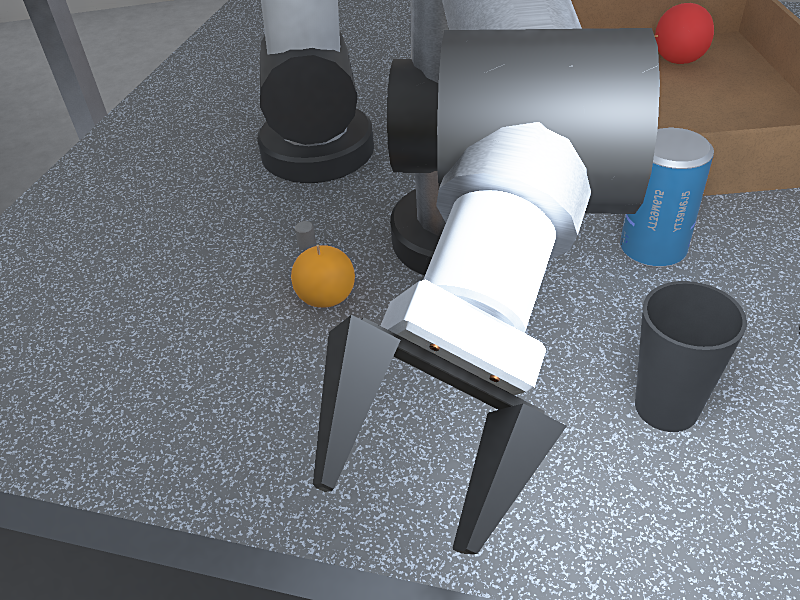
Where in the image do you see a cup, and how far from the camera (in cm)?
[680, 366], 52.5 cm

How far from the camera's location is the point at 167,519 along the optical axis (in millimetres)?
556

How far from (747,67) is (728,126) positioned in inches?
6.63

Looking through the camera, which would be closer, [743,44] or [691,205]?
[691,205]

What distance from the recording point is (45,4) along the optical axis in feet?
5.518

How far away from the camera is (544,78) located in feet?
1.246

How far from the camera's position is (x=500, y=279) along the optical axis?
14.04 inches

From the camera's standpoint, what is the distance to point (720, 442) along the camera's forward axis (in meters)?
0.577

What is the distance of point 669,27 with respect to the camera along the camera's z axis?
3.241 feet

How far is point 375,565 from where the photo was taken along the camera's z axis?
51.9 cm

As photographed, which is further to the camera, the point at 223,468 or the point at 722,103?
the point at 722,103

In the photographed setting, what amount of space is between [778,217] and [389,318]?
1.908 ft

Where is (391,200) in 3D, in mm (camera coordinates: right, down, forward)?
(-10, -113, 841)

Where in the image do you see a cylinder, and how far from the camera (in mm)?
(305, 235), 767 mm

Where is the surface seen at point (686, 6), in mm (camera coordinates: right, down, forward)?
(382, -392, 985)

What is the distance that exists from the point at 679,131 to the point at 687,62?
397mm

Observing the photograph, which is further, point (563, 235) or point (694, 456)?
point (694, 456)

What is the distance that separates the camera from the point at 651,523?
0.530 meters

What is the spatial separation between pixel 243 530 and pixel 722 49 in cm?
93.7
